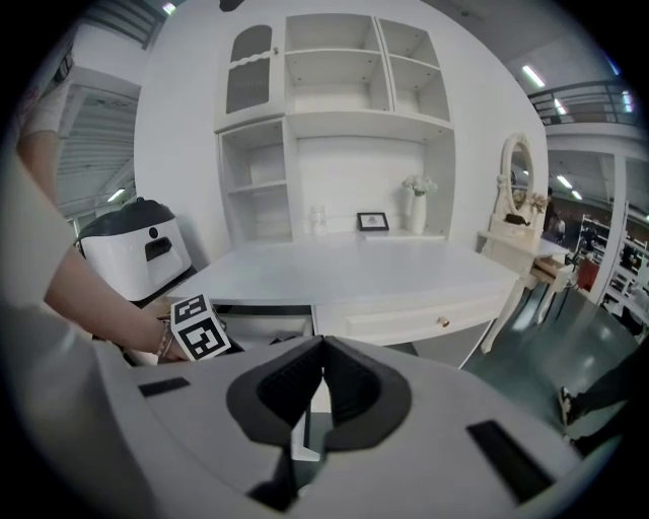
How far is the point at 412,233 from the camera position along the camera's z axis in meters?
0.68

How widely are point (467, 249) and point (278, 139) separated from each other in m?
0.95

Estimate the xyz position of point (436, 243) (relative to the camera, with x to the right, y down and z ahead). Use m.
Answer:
(0.457, -0.070, 0.554)

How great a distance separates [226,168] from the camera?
49.9cm

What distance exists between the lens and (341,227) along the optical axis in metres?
0.81

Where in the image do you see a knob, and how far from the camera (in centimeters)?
[442, 322], 29.5 centimeters

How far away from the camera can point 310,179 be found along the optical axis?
0.72 metres

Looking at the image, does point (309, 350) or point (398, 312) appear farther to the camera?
point (398, 312)

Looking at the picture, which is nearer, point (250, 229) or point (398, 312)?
point (398, 312)

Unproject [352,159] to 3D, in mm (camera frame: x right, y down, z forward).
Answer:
(130, -511, 686)

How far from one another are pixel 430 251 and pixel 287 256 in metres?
0.48

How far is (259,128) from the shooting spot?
0.45m

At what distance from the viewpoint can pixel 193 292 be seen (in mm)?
294

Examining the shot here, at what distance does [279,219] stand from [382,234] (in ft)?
1.76

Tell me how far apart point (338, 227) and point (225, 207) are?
1.801 ft

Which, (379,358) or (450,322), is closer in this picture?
(379,358)

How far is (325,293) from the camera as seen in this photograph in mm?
288

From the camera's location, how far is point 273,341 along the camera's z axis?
0.40m
